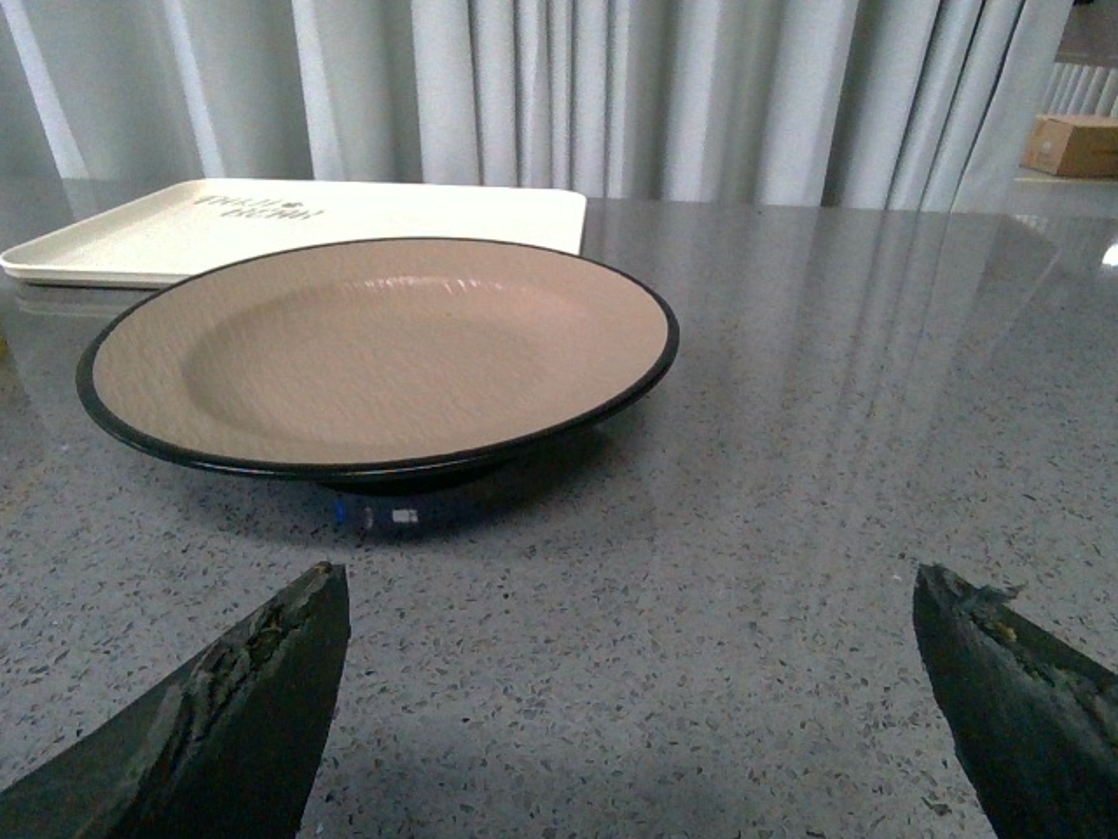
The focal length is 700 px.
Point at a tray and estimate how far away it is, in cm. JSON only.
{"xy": [187, 228], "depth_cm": 57.7}
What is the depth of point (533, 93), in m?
0.647
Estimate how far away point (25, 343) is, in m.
0.379
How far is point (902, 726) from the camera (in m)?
0.177
